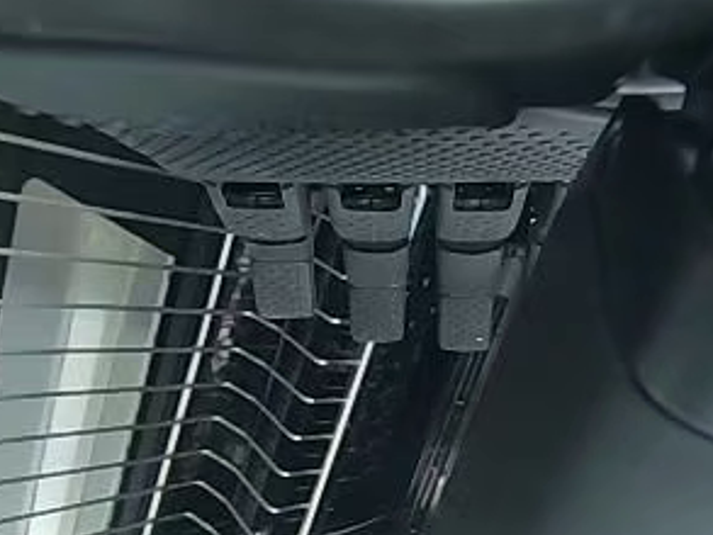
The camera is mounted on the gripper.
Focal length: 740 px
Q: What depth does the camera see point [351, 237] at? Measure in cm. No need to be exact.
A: 16 centimeters
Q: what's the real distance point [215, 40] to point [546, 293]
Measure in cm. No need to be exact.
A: 3 centimeters
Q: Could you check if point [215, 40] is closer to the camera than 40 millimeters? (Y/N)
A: N
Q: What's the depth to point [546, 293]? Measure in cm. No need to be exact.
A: 6 centimeters
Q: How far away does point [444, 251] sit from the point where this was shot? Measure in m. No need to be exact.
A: 0.16 meters
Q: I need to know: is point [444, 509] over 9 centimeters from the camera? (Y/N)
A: N
